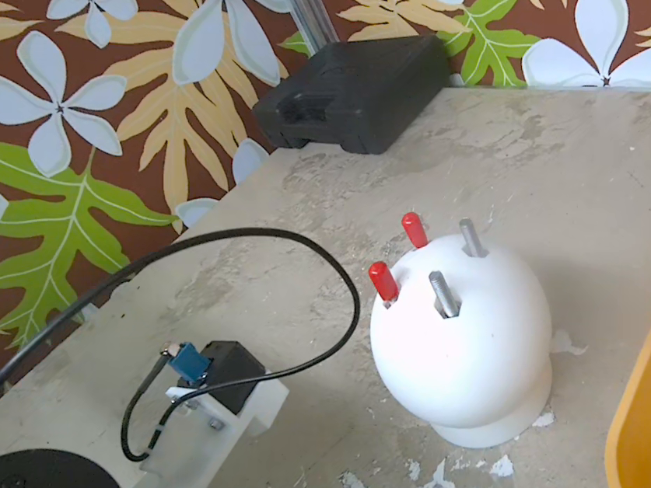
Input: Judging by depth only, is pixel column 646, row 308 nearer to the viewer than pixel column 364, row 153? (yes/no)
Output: yes
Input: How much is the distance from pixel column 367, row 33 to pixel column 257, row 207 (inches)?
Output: ~12.9 inches
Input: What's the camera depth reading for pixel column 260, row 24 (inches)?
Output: ~34.1 inches
